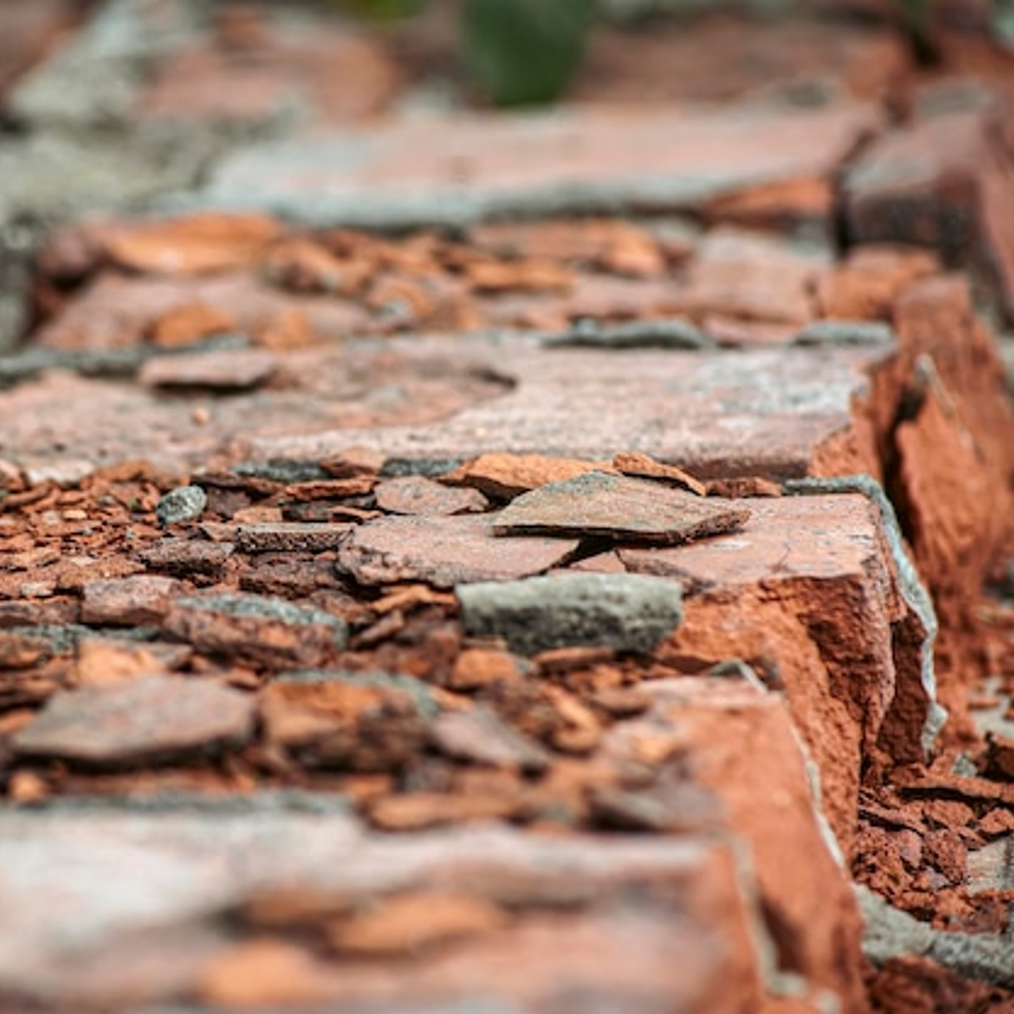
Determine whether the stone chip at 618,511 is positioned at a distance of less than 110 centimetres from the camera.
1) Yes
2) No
1) Yes
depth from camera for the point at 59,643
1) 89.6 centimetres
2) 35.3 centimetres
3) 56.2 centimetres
3) 56.2 centimetres
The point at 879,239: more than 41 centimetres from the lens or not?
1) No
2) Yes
2) Yes
